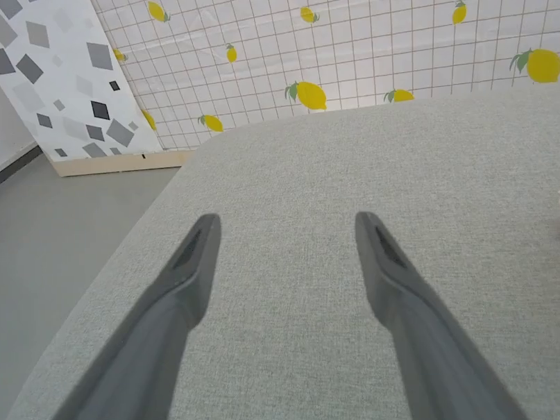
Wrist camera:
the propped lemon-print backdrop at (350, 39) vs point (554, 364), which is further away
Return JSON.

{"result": "propped lemon-print backdrop at (350, 39)"}

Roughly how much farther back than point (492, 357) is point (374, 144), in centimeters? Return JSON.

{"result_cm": 18.5}

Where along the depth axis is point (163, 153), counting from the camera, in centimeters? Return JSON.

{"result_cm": 124.3}

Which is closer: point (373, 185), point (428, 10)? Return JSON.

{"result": "point (373, 185)"}

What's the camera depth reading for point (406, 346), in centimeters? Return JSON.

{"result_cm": 7.3}

